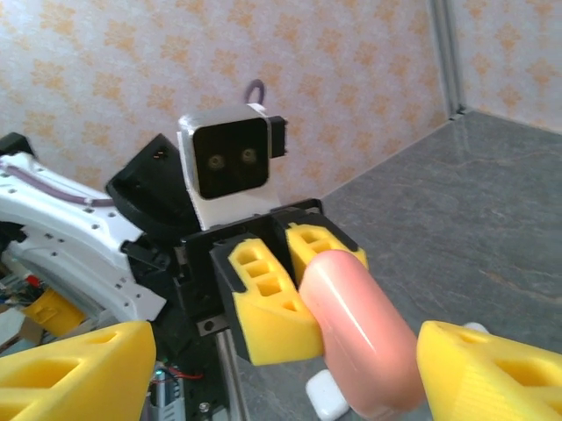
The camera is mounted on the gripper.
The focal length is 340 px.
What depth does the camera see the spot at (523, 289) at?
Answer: That's 44.3 cm.
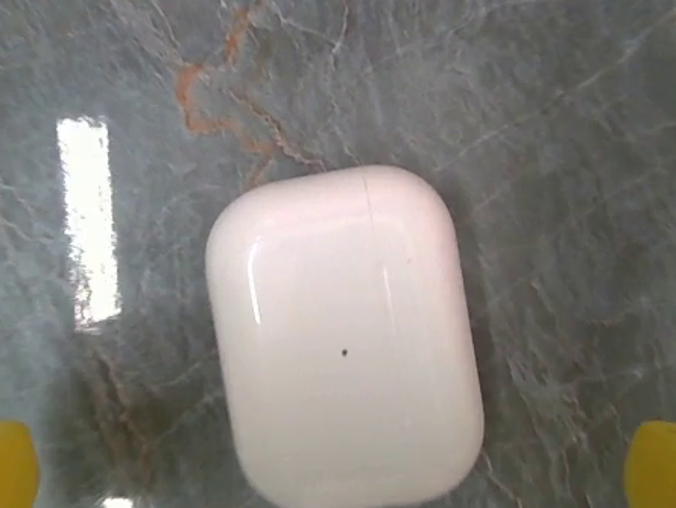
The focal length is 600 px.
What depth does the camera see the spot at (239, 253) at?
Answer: That's 10.0 cm.
